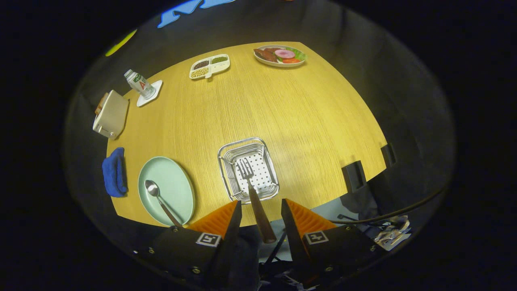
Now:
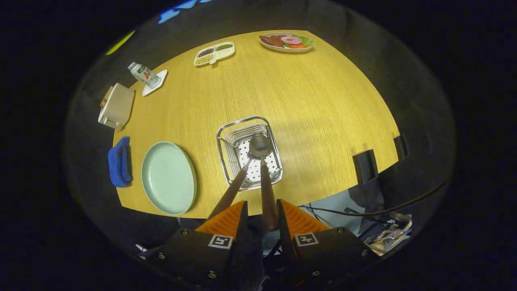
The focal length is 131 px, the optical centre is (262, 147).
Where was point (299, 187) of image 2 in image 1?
[293, 198]
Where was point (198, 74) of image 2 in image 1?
[193, 87]
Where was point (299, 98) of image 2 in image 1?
[290, 115]
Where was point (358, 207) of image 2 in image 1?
[351, 213]
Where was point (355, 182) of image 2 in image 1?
[345, 191]
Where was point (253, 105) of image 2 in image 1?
[248, 122]
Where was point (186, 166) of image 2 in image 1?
[184, 181]
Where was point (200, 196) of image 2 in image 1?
[199, 209]
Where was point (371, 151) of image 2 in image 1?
[359, 162]
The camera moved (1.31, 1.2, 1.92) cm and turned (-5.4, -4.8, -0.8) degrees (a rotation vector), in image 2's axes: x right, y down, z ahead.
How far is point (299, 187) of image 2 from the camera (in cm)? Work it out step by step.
In image 1: (293, 198)
Lens distortion: too large to triangulate
Estimated depth ~ 24.2 cm
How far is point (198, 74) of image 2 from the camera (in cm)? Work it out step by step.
In image 1: (193, 87)
Lens distortion: too large to triangulate
Estimated depth ~ 33.3 cm
